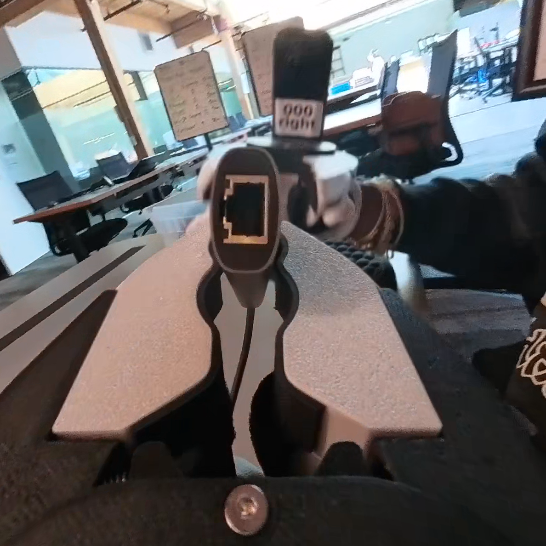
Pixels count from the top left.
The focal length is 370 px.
does the dark hub @ (244, 219) exceed 10 cm in distance from the camera
Return JSON. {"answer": false}
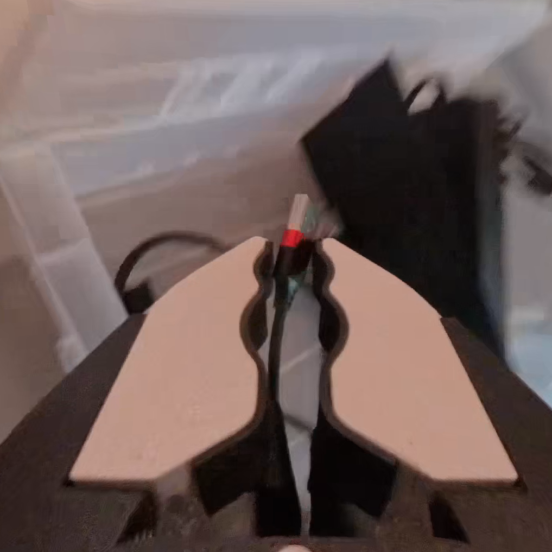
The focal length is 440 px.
does point (385, 99) exceed 9.3 cm in distance from the camera
Return JSON. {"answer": true}
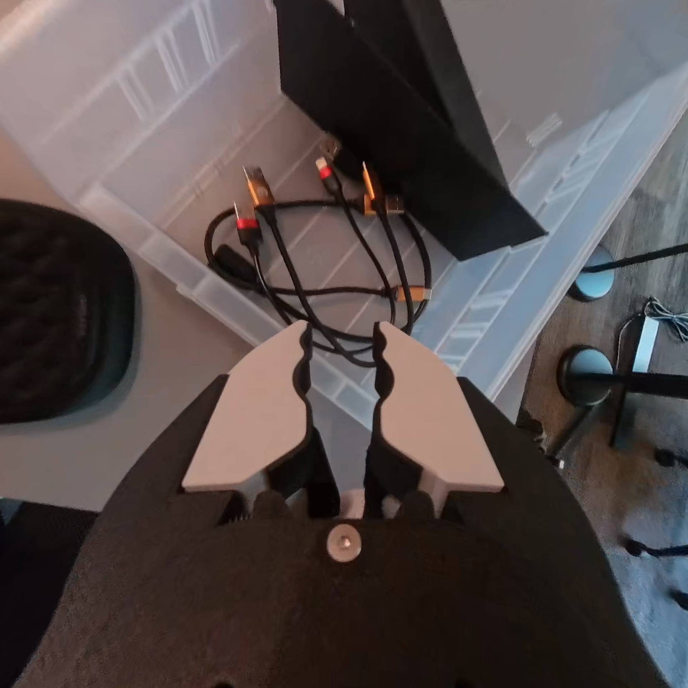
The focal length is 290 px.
does the orange plug @ (257, 188) exceed 10 cm in distance from the camera
Return JSON. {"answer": true}
